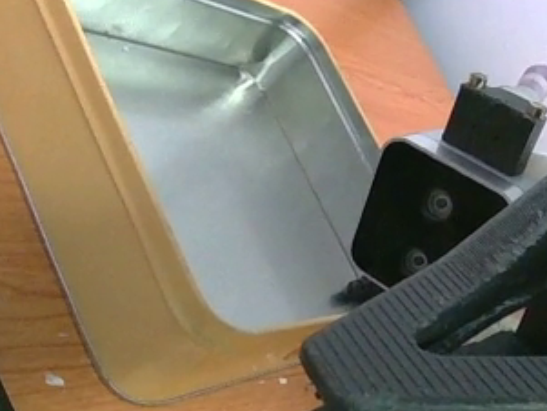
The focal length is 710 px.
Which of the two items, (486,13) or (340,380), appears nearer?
(340,380)

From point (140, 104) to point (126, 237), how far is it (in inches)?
5.13

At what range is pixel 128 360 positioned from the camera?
24.9 cm

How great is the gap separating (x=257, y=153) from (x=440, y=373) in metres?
0.323

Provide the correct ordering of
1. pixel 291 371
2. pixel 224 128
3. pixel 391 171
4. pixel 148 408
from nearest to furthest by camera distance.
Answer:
pixel 391 171 → pixel 148 408 → pixel 291 371 → pixel 224 128

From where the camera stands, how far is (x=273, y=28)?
16.13 inches

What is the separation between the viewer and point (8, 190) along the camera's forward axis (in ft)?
0.921

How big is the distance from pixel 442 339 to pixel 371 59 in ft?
1.798

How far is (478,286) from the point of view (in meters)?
0.108

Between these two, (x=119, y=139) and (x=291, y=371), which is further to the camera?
(x=291, y=371)

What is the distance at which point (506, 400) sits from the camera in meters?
0.086

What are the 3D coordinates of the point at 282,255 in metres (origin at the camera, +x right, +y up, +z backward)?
(0.005, -0.026, -0.372)

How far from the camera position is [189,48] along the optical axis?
1.314 feet

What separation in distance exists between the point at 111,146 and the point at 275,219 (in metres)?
0.147

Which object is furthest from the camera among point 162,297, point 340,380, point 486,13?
point 486,13

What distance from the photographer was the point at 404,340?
3.77 inches

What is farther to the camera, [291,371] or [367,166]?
[367,166]

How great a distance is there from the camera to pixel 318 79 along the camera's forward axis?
0.419 m

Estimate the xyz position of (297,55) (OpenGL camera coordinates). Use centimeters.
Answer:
(1.5, 8.6, -42.3)

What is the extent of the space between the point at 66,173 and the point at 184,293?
70 mm

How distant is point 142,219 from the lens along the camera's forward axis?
24.3cm

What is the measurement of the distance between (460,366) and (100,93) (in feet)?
0.636

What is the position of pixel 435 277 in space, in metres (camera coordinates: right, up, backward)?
(0.025, -0.011, -0.110)
